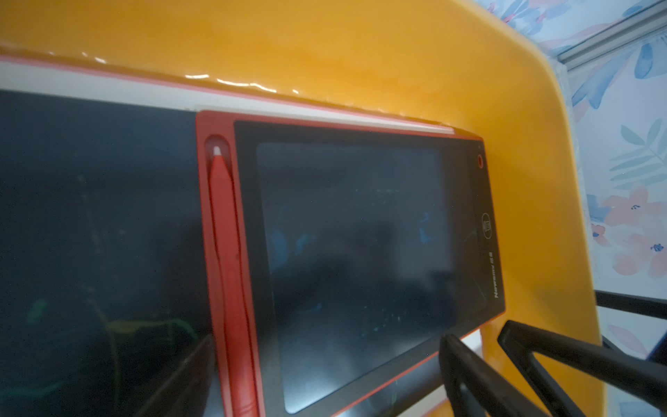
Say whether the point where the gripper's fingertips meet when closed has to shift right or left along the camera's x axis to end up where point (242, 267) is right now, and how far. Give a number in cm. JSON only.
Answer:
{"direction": "left", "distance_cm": 3.8}

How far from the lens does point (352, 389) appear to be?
12.2 centimetres

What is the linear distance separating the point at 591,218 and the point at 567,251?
0.449 metres

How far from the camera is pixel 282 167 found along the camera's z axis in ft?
0.379

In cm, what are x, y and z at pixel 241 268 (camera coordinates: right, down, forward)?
(-3.8, 2.3, 10.1)

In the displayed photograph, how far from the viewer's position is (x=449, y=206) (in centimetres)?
17.5

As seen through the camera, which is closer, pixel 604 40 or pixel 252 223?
pixel 252 223

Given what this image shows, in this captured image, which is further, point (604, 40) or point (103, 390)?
point (604, 40)

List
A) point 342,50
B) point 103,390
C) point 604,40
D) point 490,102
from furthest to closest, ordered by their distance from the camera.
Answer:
point 604,40 → point 490,102 → point 342,50 → point 103,390

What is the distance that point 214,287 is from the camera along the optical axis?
0.096 meters

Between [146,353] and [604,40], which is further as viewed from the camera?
[604,40]

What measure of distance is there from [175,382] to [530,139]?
0.239m

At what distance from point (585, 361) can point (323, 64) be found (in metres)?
0.172

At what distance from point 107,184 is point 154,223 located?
19 millimetres

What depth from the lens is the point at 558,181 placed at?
16.0cm

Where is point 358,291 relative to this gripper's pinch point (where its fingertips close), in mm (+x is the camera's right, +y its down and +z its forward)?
(16, -9, 34)

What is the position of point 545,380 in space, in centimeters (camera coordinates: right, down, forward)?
(9.8, 7.1, 10.5)

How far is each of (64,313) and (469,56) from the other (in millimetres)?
216

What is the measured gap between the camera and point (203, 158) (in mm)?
99

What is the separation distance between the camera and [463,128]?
198 mm

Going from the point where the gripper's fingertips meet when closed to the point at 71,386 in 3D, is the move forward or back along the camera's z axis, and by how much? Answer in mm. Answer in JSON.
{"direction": "back", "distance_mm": 21}

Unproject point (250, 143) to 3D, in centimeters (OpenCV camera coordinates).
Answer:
(-3.7, -3.0, 10.9)

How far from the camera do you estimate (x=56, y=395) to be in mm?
73

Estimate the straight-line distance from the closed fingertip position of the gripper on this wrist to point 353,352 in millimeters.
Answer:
37

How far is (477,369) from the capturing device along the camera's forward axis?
7.3cm

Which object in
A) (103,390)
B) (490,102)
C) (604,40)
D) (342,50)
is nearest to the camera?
(103,390)
